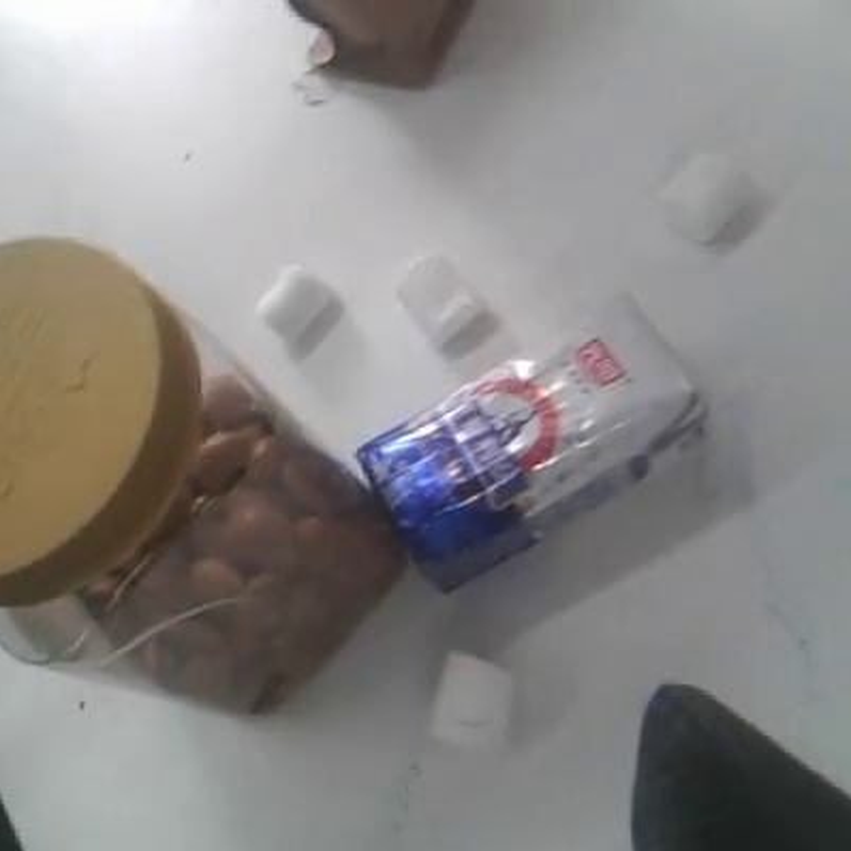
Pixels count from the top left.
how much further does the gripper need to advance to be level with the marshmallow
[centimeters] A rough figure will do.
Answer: ~18 centimetres
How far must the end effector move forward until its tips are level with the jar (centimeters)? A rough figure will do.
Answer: ~13 centimetres
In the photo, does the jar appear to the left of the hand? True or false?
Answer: true
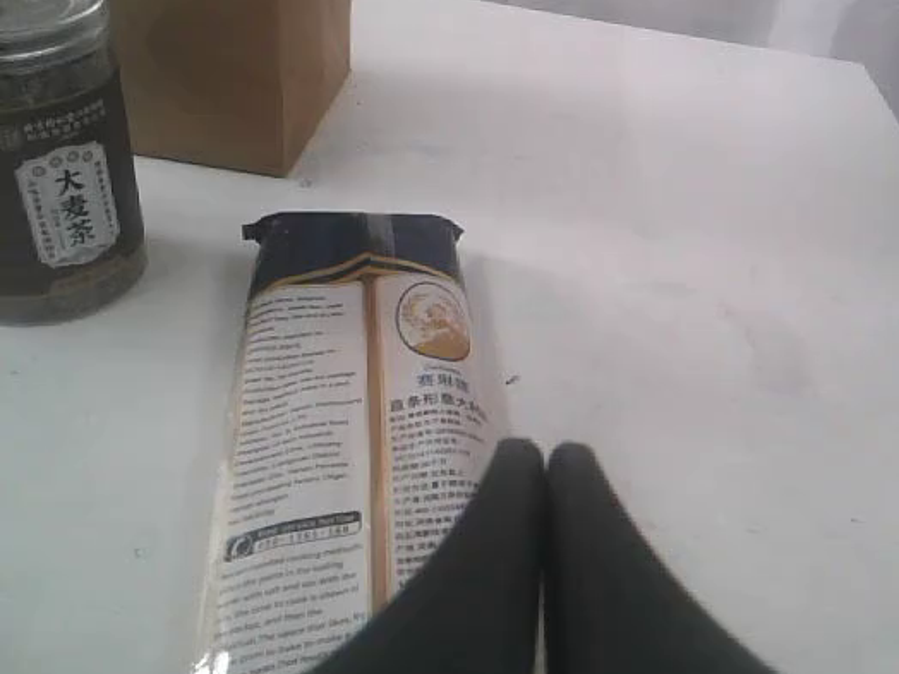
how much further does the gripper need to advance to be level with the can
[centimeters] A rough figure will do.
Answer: ~20 centimetres
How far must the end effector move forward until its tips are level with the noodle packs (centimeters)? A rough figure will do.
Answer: ~15 centimetres
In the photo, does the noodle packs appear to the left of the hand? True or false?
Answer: true
